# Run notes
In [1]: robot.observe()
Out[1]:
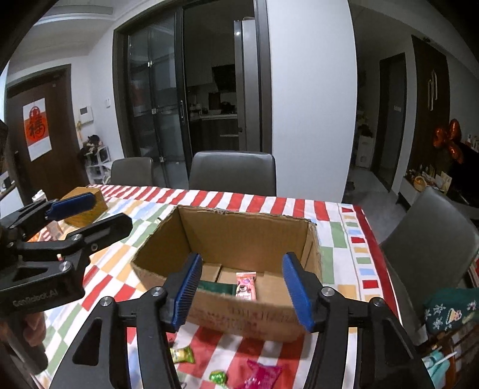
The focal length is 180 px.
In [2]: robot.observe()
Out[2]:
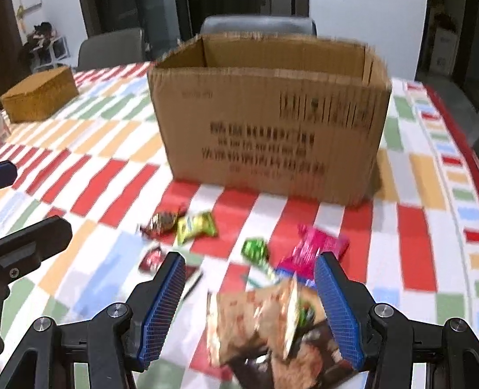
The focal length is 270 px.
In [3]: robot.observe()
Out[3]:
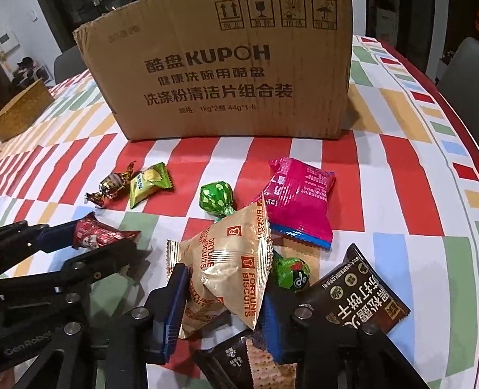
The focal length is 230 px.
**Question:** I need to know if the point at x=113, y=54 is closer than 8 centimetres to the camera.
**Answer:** nope

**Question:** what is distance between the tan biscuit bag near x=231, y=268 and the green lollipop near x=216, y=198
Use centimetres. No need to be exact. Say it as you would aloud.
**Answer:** seven centimetres

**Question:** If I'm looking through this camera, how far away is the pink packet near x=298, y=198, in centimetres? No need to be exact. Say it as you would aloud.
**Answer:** fourteen centimetres

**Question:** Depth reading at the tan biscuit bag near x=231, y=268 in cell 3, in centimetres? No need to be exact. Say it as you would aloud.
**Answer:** ten centimetres

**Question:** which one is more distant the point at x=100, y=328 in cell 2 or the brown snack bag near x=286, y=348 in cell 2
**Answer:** the brown snack bag near x=286, y=348 in cell 2

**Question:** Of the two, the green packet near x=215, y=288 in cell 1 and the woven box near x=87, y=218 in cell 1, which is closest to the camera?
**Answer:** the green packet

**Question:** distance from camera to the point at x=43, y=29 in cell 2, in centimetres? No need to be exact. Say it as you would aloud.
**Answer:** one hundred forty-six centimetres

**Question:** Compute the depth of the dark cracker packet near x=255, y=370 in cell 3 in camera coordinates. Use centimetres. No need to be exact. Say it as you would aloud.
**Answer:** ten centimetres

